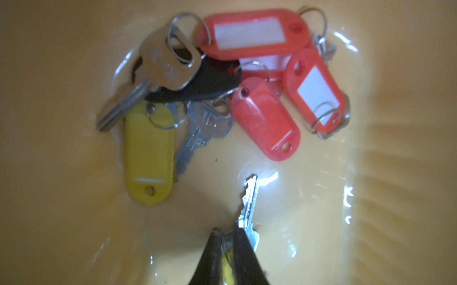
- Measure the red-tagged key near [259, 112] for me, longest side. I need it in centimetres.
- 4.6 cm.
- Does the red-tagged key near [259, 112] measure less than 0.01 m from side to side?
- No.
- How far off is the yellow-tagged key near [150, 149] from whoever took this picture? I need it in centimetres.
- 7.8 cm.
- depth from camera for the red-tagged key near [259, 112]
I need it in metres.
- 0.077 m.
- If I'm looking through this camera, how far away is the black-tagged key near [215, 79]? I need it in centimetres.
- 7.4 cm.
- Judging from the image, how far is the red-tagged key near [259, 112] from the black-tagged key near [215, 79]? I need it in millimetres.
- 25 mm.
